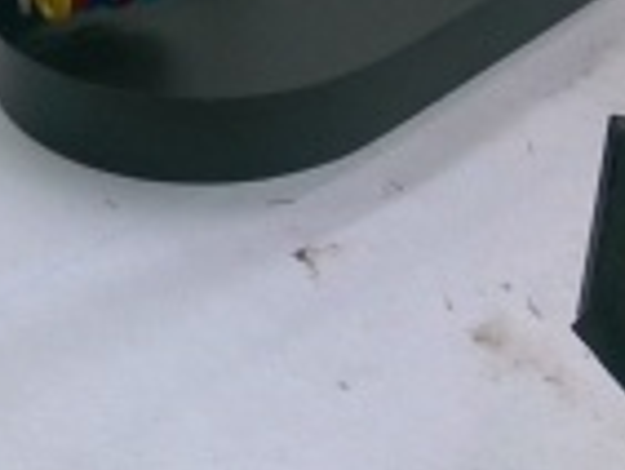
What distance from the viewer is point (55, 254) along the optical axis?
0.835ft

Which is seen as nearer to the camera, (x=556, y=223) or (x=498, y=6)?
(x=556, y=223)

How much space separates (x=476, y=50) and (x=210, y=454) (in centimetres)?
17.1

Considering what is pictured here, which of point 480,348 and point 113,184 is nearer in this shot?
point 480,348

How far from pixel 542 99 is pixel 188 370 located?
0.158 m

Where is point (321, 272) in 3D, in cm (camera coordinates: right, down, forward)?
(0.1, 1.0, 25.6)

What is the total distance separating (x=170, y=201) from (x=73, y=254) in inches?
1.33

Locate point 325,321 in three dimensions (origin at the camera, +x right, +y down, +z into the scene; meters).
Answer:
(0.002, 0.021, 0.243)

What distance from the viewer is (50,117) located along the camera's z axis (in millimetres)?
278

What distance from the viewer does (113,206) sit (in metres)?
0.270

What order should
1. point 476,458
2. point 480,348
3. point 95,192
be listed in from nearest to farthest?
point 476,458 < point 480,348 < point 95,192

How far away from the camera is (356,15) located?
14.13 inches

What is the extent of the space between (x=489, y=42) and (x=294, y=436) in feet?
0.541

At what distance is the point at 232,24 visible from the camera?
1.143ft

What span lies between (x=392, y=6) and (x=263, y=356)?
0.586 ft

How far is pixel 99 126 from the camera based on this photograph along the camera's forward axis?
0.271 meters

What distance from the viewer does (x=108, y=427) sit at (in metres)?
0.215

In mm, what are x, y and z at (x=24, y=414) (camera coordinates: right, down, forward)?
(-66, 41, 216)

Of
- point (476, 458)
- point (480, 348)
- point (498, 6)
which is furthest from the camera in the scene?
point (498, 6)

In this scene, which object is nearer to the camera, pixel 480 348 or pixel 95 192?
pixel 480 348

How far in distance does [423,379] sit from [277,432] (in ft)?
0.124

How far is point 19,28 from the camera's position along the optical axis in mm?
330

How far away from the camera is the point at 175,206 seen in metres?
0.272
